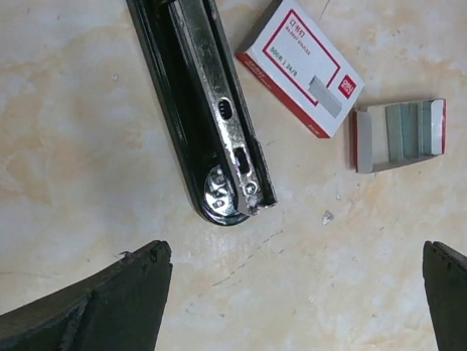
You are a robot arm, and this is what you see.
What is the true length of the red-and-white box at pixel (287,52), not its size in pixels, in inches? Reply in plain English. Measured end to end, the red-and-white box at pixel (287,52) is approximately 2.7in.
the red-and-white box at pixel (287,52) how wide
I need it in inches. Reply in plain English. Edge to edge, the red-and-white box at pixel (287,52) spans 1.6in.
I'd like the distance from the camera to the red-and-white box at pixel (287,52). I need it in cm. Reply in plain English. The estimated depth of the red-and-white box at pixel (287,52) from the camera is 21.4cm.
